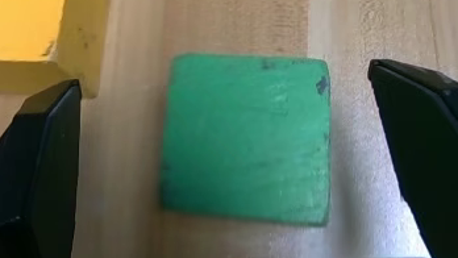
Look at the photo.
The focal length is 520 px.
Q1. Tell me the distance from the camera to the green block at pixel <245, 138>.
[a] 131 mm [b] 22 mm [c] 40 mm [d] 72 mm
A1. a

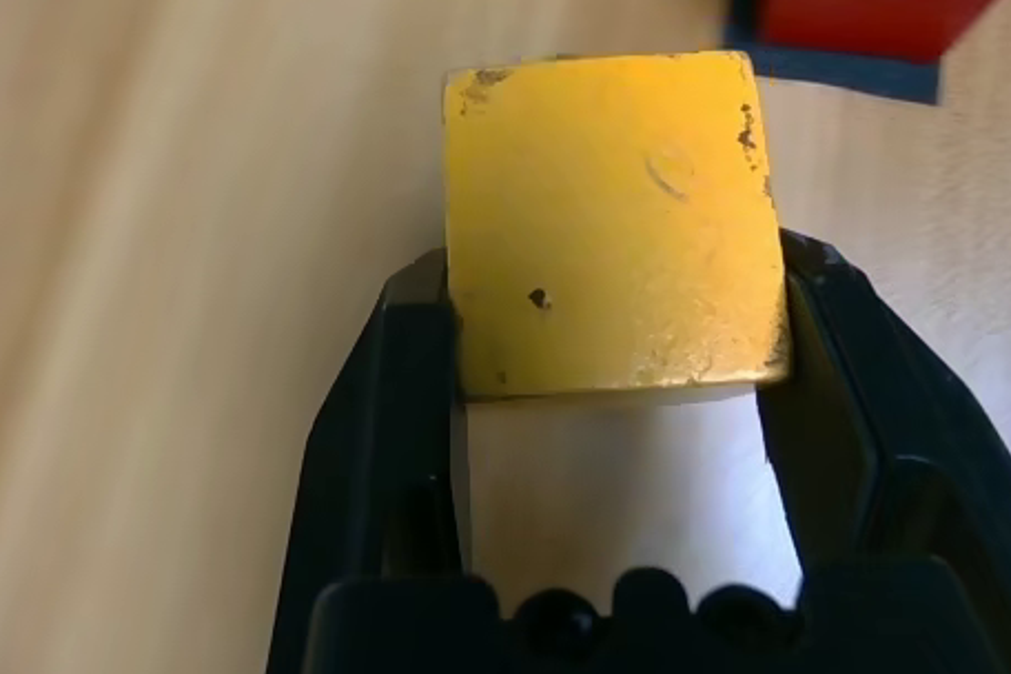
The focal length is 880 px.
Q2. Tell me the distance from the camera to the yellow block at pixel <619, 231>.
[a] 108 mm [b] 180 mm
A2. a

